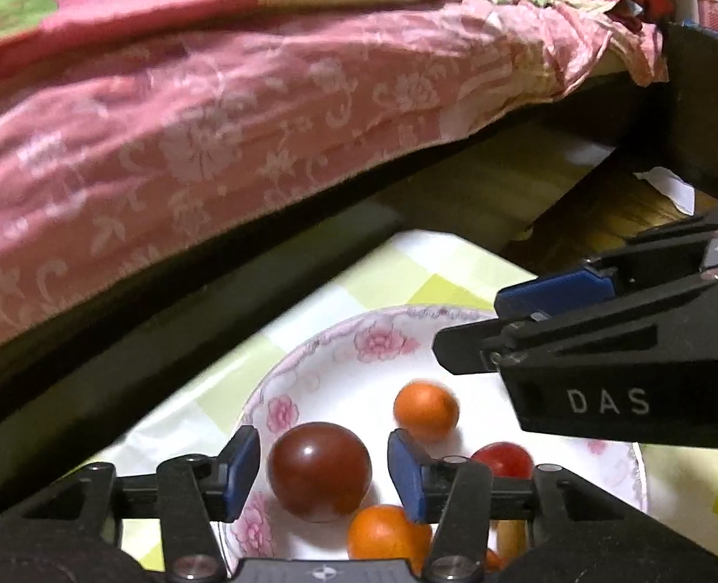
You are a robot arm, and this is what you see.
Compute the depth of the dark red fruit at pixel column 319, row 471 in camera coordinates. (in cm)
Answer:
15.1cm.
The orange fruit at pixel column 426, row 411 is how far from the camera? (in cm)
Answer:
19.2cm.
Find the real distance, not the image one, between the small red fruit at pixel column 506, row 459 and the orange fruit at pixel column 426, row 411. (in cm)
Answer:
4.5cm.
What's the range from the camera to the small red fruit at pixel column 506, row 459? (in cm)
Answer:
16.1cm.
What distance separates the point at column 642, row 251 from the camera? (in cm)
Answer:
13.4cm.
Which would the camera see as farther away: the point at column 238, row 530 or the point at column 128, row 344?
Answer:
The point at column 128, row 344.
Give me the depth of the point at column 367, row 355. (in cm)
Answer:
22.1cm.
